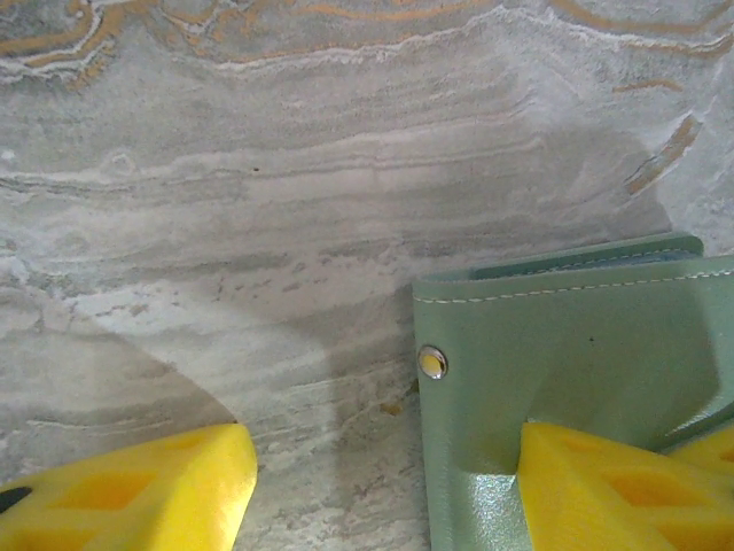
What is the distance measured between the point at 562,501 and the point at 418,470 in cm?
3.8

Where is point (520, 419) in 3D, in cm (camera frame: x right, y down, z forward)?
(2.9, 2.8, 8.9)

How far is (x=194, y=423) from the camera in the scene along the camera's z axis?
88mm

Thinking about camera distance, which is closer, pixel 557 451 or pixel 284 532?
pixel 557 451

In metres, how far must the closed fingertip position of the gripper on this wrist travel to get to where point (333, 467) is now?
0.012

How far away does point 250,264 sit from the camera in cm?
8.6

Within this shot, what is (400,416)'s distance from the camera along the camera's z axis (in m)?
0.098

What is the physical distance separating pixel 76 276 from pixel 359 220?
0.171 ft

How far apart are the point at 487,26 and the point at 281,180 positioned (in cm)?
5.1

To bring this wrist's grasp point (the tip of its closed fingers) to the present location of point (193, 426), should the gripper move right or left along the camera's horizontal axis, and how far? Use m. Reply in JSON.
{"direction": "left", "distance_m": 0.037}

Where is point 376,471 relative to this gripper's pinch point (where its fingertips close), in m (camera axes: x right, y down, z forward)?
(0.000, 0.008, 0.006)

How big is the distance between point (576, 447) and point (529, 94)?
6.9cm

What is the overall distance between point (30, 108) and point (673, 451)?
0.137m

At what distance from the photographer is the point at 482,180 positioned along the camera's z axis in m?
0.094

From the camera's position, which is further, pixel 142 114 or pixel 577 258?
pixel 577 258

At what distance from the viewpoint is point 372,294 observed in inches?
3.64

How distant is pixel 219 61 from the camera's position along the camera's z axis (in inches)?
3.11

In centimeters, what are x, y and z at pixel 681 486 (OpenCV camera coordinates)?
(4.5, 3.1, 6.5)

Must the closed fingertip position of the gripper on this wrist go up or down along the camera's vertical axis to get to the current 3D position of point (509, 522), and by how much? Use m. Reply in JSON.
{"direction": "down", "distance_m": 0.018}

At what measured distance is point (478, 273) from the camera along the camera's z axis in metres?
0.095

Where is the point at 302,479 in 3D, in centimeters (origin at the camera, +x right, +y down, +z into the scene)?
(-1.5, 4.3, 9.5)

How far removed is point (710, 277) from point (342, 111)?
0.265 feet

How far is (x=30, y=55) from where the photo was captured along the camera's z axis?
0.072 m

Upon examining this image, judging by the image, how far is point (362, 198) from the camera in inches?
3.50
